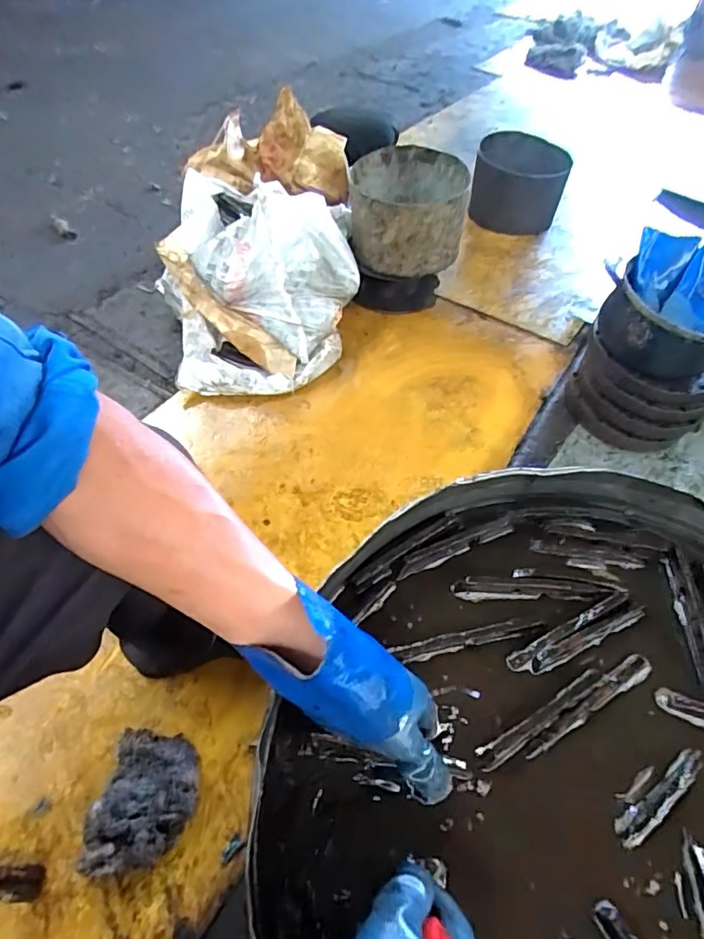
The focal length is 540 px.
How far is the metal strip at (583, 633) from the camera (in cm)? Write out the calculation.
Endpoints: (513, 672), (631, 602)
True size ≈ 12.9 cm
Apparent size = √((631 - 513)² + (672 - 602)²) = 137 px
Depth = focal length · true size / apparent size = 540 · 12.9 / 137 = 50.8 cm
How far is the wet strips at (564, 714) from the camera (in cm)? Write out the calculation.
Endpoints: (480, 772), (643, 656)
True size ≈ 17.2 cm
Apparent size = √((643 - 480)² + (772 - 656)²) = 200 px
Depth = focal length · true size / apparent size = 540 · 17.2 / 200 = 46.4 cm
